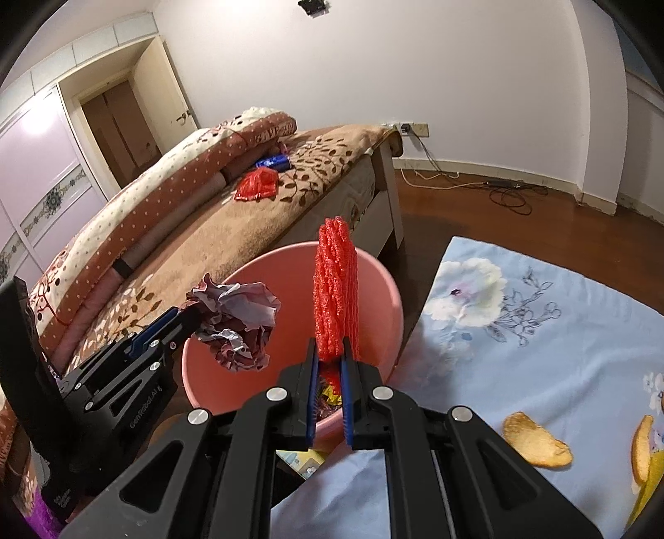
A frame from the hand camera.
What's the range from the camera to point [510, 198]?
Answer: 41.6 in.
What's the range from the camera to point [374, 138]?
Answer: 26.7 in.
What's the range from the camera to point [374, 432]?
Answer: 2.5 in.
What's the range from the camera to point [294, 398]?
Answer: 3.1 in.
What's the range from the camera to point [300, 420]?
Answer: 2.7 in.
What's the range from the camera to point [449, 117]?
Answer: 44.4 in.
